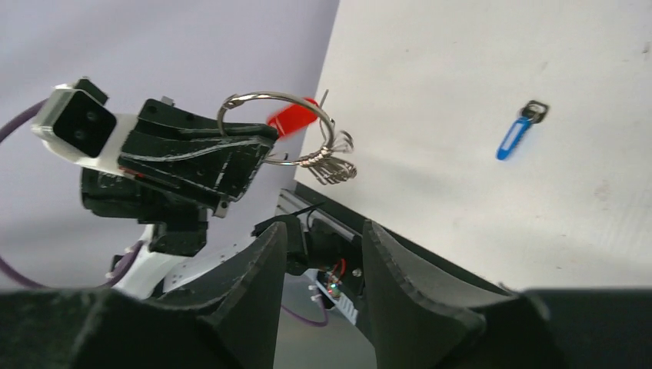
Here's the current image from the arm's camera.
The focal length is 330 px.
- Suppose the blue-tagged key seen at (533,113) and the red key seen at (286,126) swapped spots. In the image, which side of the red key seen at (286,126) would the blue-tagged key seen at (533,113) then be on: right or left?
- left
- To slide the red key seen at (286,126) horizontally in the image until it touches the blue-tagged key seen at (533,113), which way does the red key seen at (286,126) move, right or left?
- right
